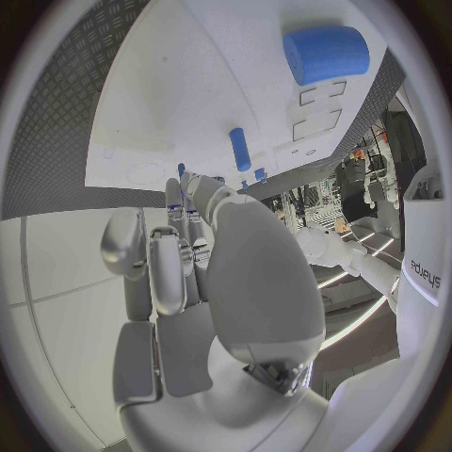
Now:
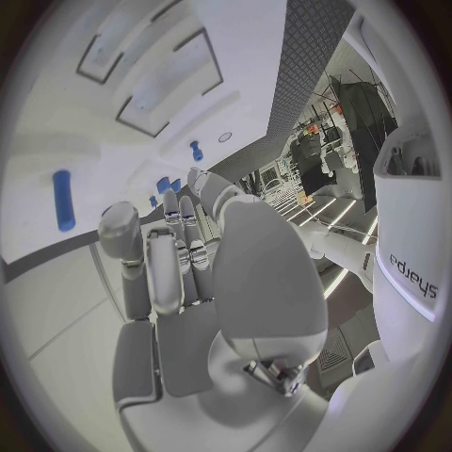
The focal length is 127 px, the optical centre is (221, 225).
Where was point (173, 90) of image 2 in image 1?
[312, 116]
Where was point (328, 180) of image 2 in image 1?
[368, 211]
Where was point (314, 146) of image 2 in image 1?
[359, 172]
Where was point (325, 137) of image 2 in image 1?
[370, 164]
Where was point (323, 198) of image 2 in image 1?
[361, 230]
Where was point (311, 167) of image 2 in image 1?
[353, 193]
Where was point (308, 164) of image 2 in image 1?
[351, 190]
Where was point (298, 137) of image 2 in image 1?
[344, 160]
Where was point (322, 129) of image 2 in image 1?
[368, 155]
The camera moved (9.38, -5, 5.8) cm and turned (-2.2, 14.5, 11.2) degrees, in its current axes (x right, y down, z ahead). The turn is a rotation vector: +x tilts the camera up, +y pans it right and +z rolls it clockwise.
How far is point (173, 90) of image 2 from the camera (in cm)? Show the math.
Same point in image 1: (312, 116)
Lens distortion: too large to triangulate
Depth by eye ≈ 6.9 cm
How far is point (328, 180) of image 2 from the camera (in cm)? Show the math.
Same point in image 1: (368, 211)
Lens distortion: too large to triangulate
Depth by eye ≈ 204.6 cm
